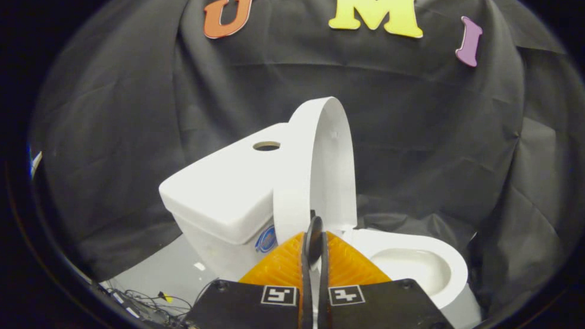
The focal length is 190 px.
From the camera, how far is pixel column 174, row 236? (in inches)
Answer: 36.4 in
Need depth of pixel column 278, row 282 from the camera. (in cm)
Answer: 8.0 cm
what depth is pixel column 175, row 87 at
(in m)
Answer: 0.872 m
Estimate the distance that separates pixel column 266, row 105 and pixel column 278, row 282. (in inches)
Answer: 36.1 in
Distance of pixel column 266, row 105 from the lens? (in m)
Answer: 0.896 m
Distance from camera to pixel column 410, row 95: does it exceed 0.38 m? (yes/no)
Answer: yes
